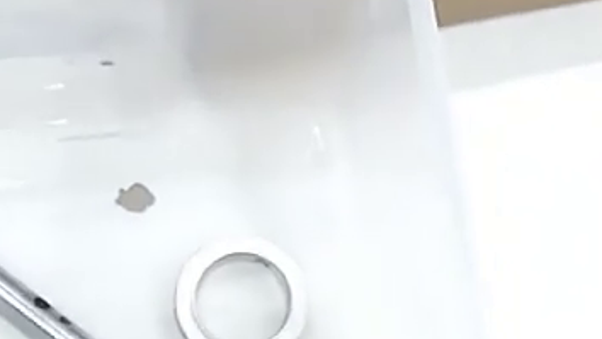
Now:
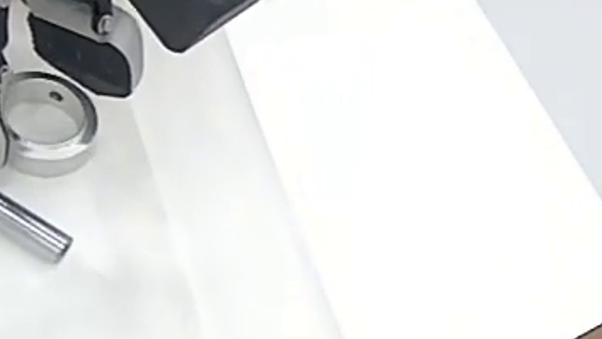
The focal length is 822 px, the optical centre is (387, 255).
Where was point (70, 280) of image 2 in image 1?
out of view
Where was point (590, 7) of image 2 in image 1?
out of view
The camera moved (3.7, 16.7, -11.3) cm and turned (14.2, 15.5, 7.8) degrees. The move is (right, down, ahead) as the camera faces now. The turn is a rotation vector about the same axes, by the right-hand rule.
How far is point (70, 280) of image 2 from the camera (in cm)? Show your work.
Same point in image 1: out of view, so can't triangulate
Depth ≈ 36.5 cm
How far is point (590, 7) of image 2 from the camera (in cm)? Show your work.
Same point in image 1: out of view, so can't triangulate
Depth ≈ 168.8 cm
